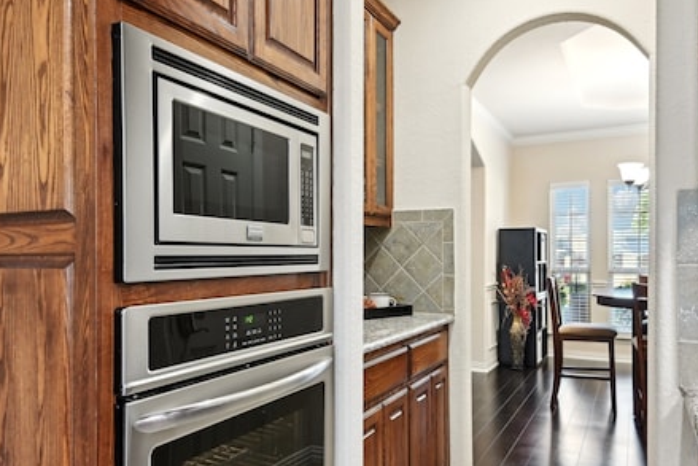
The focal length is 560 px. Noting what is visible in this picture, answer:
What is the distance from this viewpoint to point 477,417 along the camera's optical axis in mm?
4350

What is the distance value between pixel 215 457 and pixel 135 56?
78cm

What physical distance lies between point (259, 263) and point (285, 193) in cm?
20

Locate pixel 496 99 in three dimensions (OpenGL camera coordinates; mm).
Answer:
(1520, 1375, -5959)

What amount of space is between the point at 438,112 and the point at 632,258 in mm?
4806

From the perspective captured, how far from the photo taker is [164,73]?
1.02 m

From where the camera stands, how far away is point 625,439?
3836mm

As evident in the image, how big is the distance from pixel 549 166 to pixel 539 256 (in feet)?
4.83

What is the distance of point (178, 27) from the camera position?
1097mm

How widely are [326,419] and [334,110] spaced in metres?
0.88

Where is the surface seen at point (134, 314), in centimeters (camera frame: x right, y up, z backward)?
(-37, -14, -94)

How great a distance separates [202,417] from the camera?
3.51ft

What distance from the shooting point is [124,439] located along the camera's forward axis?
921 millimetres

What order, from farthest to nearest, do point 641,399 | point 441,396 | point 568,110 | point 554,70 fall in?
point 568,110 > point 554,70 > point 641,399 > point 441,396

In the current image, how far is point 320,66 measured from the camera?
161 cm

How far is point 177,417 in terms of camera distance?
1.01m

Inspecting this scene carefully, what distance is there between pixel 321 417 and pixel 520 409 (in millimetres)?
3483

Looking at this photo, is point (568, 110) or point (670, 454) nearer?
point (670, 454)

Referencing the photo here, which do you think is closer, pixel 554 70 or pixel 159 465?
pixel 159 465

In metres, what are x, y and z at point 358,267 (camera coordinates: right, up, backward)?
(0.03, -0.11, -1.72)

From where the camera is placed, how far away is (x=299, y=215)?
4.80 feet

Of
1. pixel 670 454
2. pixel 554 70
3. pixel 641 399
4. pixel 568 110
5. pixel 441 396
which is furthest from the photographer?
pixel 568 110

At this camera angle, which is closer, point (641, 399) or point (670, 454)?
point (670, 454)
